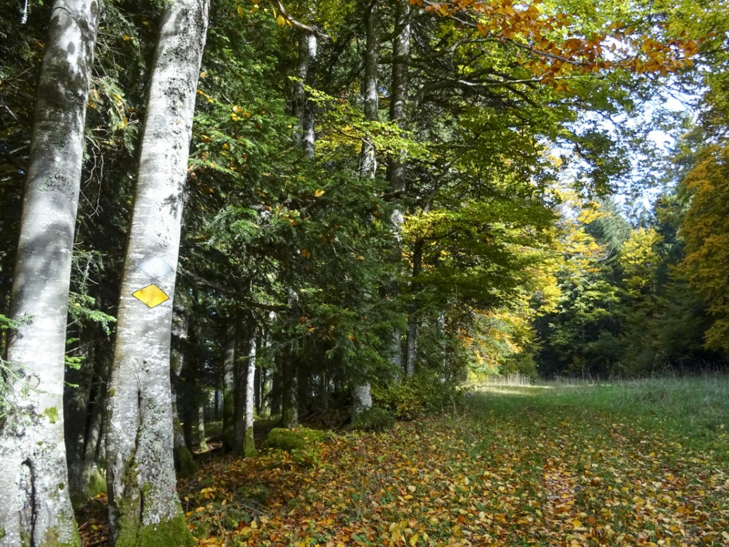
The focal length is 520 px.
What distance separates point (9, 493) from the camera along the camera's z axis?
437 cm

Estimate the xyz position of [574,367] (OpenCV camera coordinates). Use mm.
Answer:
(15630, 6952, 37765)

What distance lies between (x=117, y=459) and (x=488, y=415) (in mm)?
8459

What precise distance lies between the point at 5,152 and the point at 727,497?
8868 millimetres

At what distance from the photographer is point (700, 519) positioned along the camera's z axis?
533cm

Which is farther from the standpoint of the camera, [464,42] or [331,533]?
[464,42]

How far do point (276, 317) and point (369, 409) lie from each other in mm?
2910

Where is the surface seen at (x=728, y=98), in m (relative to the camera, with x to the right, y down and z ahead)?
(8.02, -3.86, 10.73)

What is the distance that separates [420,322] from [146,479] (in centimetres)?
1033

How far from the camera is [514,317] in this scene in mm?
23940

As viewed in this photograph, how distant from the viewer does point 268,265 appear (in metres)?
7.73

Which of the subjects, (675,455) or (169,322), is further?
(675,455)

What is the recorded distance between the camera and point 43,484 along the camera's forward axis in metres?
4.47

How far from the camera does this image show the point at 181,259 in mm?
7293

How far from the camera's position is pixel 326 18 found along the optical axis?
39.0 ft

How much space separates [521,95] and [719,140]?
46.5 feet

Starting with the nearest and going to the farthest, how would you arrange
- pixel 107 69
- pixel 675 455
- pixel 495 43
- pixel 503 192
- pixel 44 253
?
pixel 44 253
pixel 107 69
pixel 675 455
pixel 495 43
pixel 503 192

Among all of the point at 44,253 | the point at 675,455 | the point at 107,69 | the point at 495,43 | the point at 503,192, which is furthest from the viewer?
the point at 503,192

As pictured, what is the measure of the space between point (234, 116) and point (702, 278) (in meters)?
21.5

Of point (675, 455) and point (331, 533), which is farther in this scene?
point (675, 455)

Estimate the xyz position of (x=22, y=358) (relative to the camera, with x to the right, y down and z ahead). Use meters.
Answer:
(-2.79, 0.69, 4.47)

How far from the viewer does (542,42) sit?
5680mm

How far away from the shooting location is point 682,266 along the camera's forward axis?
22075mm
